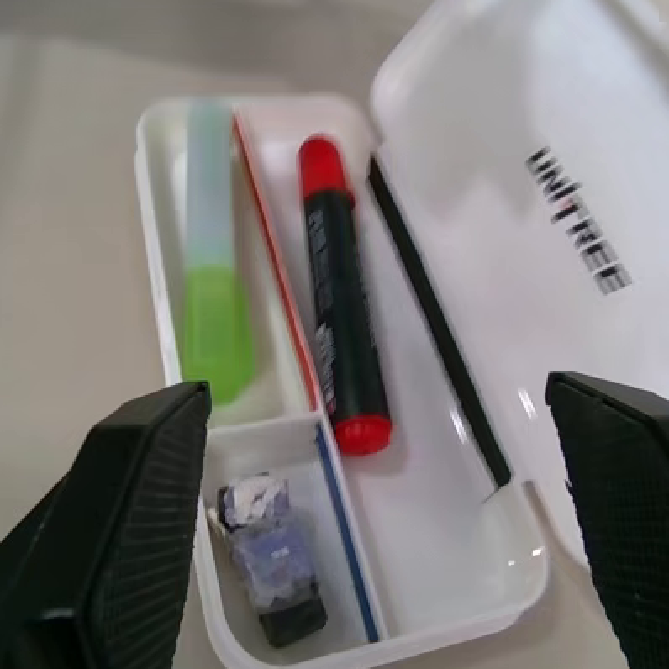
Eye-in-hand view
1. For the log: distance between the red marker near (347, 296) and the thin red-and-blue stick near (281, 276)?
2.2 cm.
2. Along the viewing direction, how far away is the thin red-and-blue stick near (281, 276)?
21.4 cm.
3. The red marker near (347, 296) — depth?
21.1 cm.
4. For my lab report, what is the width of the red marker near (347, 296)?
1.7 cm.
